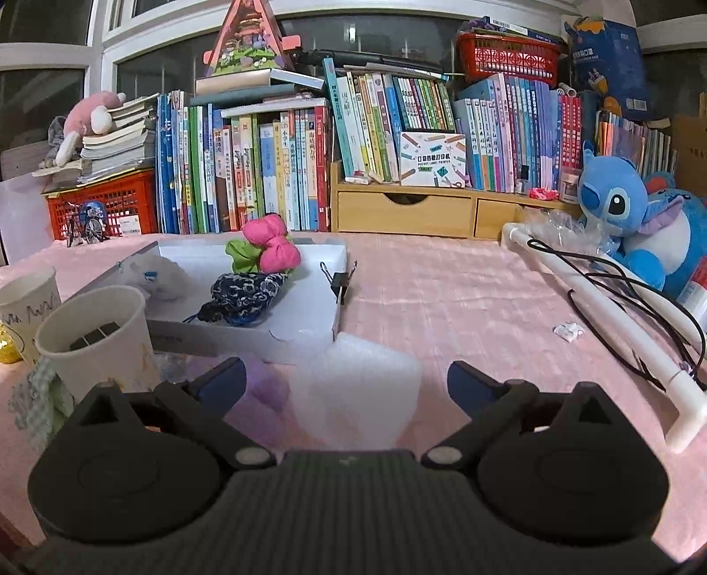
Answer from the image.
est. distance the binder clip located at (338, 281) to the dark patterned pouch located at (245, 294): 88 mm.
Euclidean distance the spot at pixel (390, 196) to the spot at pixel (536, 57): 418 mm.
range the white pipe located at (619, 318) to the spot at pixel (397, 552): 313 mm.
the white pipe located at (619, 318) observed depth: 230 mm.
distance camera to the spot at pixel (531, 107): 486 mm.
the spot at pixel (536, 57)/the binder clip located at (338, 281) closer to camera: The binder clip located at (338, 281).
